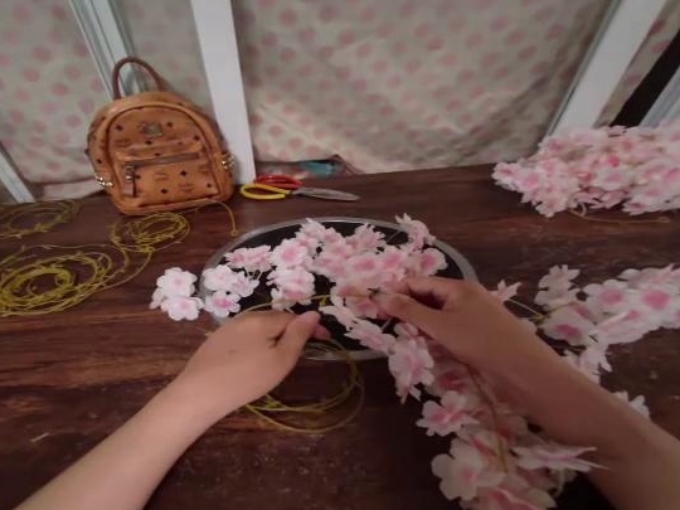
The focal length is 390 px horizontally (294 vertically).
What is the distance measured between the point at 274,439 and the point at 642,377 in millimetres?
308

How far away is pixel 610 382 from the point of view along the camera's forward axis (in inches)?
14.04

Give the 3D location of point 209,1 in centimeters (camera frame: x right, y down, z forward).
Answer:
(-17.4, -43.4, 52.1)

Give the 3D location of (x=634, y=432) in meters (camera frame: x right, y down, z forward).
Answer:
(0.154, 0.128, 0.235)

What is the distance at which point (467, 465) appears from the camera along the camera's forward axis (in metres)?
0.245

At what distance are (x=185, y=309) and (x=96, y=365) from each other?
0.358 feet

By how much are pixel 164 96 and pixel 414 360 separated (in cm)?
58.3

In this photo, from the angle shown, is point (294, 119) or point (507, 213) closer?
point (507, 213)

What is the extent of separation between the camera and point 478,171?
777 mm

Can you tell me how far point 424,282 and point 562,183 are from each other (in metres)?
0.378

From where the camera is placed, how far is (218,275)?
427mm

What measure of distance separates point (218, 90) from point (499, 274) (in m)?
0.526

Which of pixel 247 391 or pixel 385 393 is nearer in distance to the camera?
pixel 247 391

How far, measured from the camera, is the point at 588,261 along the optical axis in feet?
1.699

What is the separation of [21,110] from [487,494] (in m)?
0.888

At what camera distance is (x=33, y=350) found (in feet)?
1.104

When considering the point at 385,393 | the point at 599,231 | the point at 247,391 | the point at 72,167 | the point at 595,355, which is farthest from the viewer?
the point at 72,167

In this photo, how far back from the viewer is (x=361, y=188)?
70.4cm

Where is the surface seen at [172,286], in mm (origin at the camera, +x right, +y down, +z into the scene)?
(-177, 43, 384)

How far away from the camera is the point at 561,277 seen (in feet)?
1.458

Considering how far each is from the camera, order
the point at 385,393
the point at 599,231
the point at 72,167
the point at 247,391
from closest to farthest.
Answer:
the point at 247,391 < the point at 385,393 < the point at 599,231 < the point at 72,167

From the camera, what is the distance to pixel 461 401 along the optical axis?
262 millimetres
